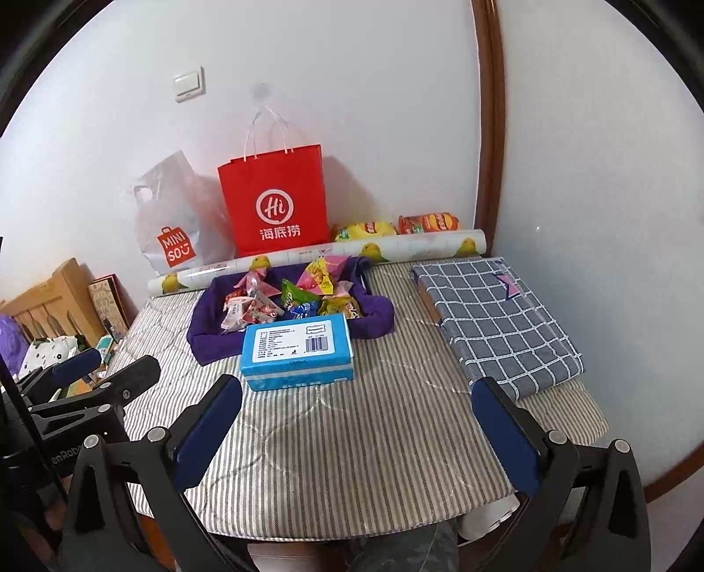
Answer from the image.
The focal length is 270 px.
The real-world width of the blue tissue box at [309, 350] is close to 9.8 cm.
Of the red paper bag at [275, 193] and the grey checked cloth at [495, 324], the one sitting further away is the red paper bag.
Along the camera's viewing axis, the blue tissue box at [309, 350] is 35.4 cm out.
